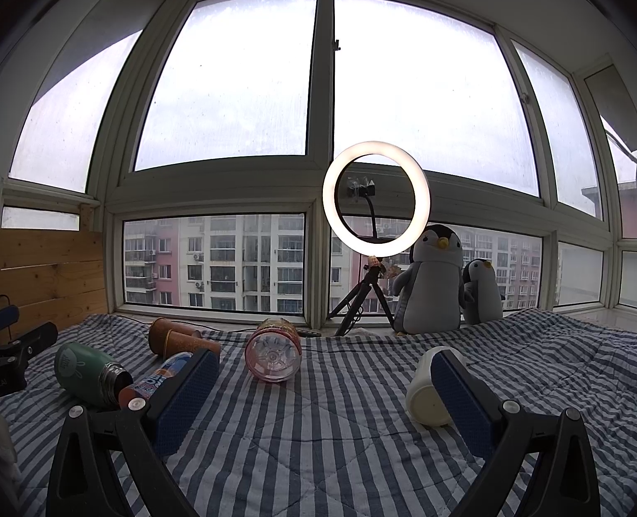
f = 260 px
camera to the spot at [470, 134] distance pls
[centimetres] Round it.
71 cm

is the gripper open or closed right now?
it's open, with its two fingers spread wide apart.

camera to the striped quilt located at [330, 436] distance pls
[centimetres] Round it.
23 cm

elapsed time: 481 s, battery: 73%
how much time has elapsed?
481 s have elapsed.

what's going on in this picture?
a gripper's fingers reach over a striped quilt scattered with bottles and cups, with a lit ring light and two penguin plushies by a window overlooking apartment buildings.

